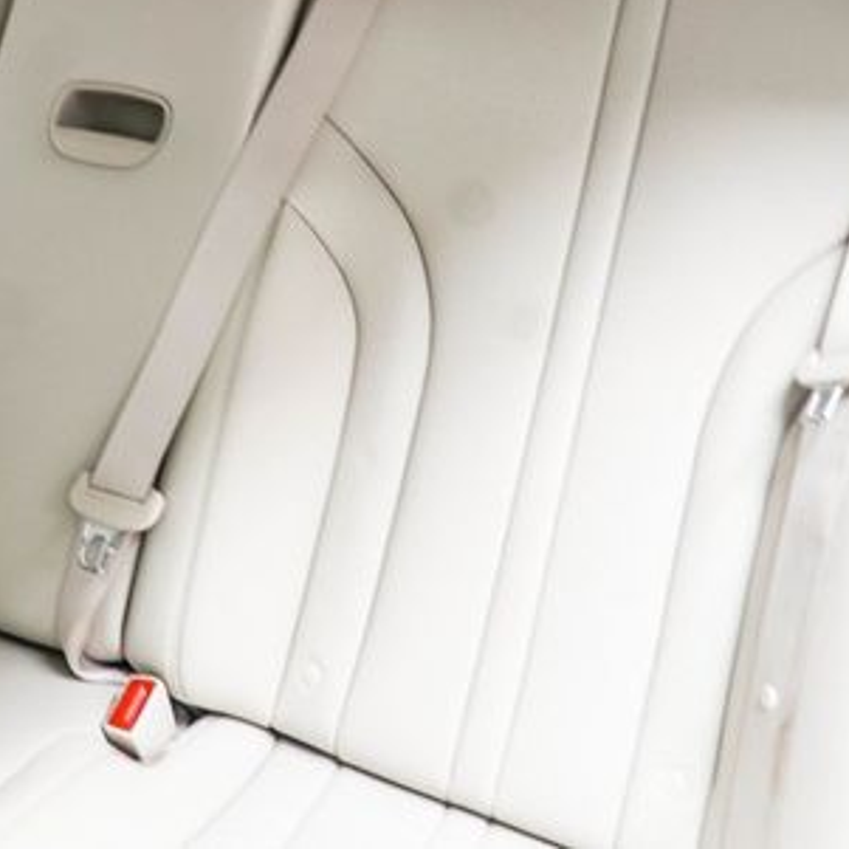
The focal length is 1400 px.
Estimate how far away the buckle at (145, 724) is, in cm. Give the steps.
Opposite edges: (163, 682), (115, 747)
Physical span ≈ 5.9 cm
Span in pixels = √((163 − 115)² + (747 − 682)²) = 81 px
Depth = focal length × physical span ÷ span in pixels = 1400 × 5.9 ÷ 81 = 102.0 cm
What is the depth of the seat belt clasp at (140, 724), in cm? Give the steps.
Opposite edges: (163, 682), (118, 749)
Physical span ≈ 5.9 cm
Span in pixels = √((163 − 118)² + (749 − 682)²) = 81 px
Depth = focal length × physical span ÷ span in pixels = 1400 × 5.9 ÷ 81 = 102.0 cm
